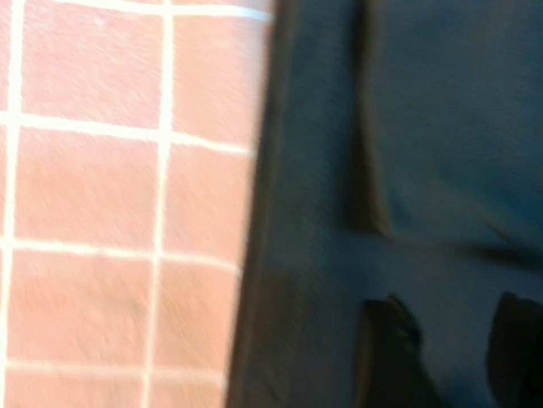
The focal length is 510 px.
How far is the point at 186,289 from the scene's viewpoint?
0.18 meters

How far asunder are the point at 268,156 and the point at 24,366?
109 millimetres

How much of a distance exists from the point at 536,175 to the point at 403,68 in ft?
0.20

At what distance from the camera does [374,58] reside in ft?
0.57

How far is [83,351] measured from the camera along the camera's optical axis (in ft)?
0.57

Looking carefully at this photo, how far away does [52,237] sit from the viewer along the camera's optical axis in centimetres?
16.9

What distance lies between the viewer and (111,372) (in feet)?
0.57

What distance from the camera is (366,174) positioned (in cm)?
17.5

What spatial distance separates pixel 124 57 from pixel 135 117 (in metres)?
0.02

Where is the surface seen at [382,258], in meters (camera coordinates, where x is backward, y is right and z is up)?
(-0.178, 0.038, -0.019)

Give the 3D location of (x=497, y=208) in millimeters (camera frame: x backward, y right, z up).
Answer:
(-183, 79, -2)

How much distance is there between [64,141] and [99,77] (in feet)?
0.08

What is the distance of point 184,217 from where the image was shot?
0.573 ft

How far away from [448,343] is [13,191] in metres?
0.16

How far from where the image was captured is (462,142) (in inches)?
7.08

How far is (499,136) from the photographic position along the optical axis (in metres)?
0.18

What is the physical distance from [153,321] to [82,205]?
1.82 inches

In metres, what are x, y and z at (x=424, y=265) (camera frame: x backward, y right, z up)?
(-0.181, 0.053, -0.021)
